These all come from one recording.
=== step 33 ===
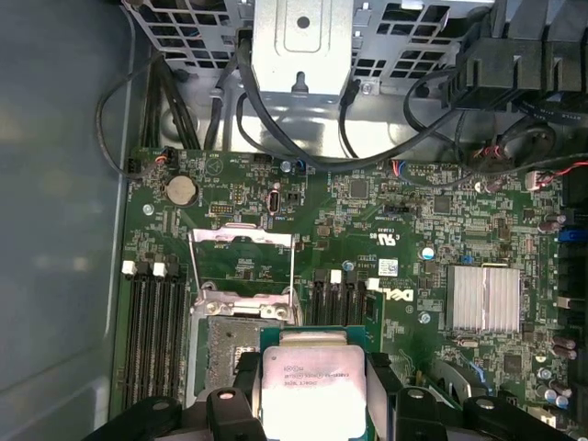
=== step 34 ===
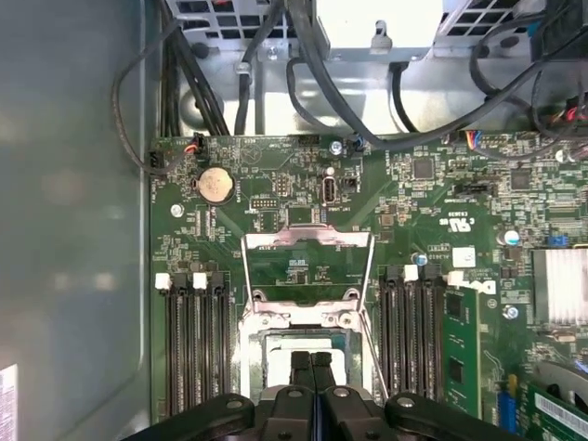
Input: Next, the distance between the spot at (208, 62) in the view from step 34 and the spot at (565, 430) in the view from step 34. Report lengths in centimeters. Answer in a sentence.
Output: Measured in 3D, the distance from the spot at (208, 62) in the view from step 34 to the spot at (565, 430) in the view from step 34 is 27.7 cm.
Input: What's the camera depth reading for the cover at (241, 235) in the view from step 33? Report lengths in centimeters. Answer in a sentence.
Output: The distance between the lens and the cover at (241, 235) in the view from step 33 is 25.2 cm.
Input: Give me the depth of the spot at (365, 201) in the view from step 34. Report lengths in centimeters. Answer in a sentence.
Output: The spot at (365, 201) in the view from step 34 sits 21.8 cm from the camera.
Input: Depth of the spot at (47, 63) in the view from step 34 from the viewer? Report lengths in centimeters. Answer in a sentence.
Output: From the lens, the spot at (47, 63) in the view from step 34 is about 12.9 cm away.
